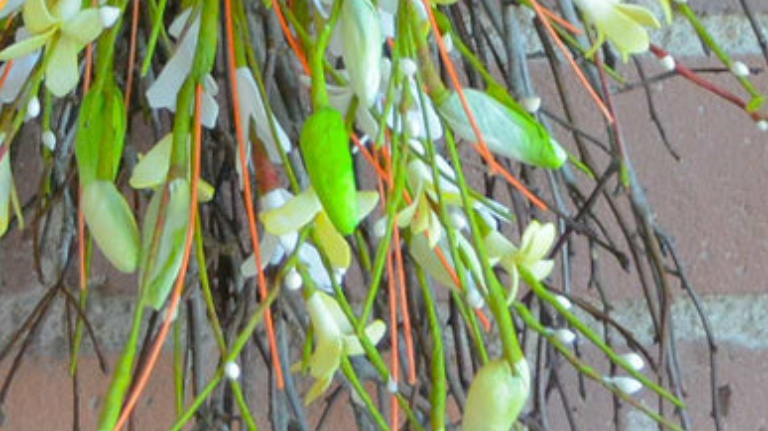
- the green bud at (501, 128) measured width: 1 cm
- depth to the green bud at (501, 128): 38 cm
